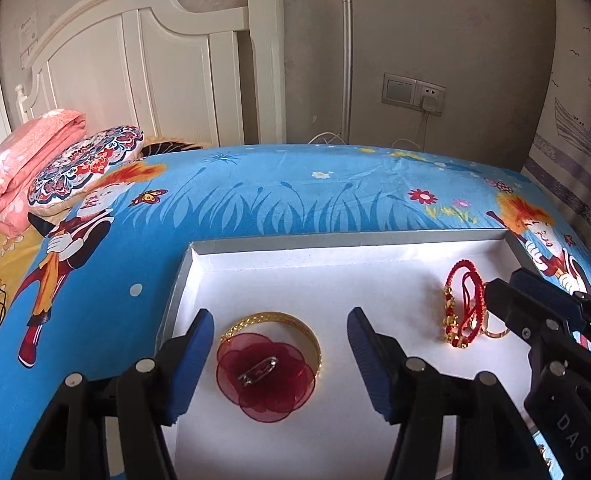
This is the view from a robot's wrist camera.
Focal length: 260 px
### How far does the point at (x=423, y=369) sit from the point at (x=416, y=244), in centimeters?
~14 cm

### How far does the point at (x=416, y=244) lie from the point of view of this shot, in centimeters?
It's roughly 20 cm from the lens.

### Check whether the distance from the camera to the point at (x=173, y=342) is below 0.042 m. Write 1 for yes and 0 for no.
0

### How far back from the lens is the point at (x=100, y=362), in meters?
It's 0.14 m away.

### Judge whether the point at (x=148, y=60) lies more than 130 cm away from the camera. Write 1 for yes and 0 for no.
0

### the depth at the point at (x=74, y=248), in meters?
0.22 m, roughly.

